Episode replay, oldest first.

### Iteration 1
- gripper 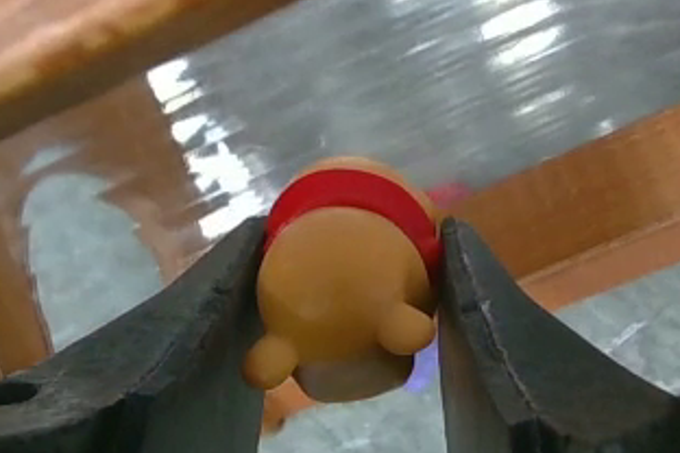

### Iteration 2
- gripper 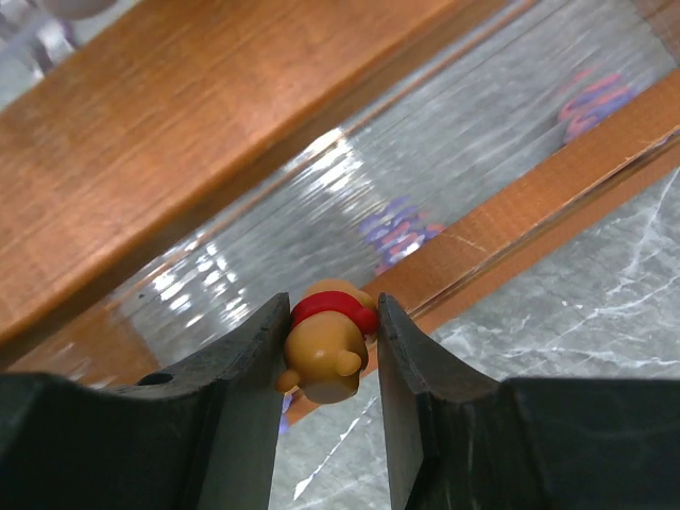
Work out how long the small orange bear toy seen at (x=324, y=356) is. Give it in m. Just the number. 0.042
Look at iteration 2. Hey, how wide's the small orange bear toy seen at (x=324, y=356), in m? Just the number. 0.025
